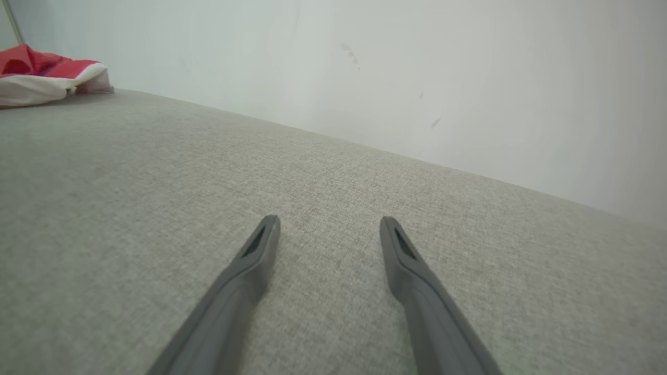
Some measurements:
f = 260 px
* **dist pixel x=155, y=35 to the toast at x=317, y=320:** Can't see any toast
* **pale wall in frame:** True
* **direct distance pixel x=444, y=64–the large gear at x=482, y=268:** No large gear visible
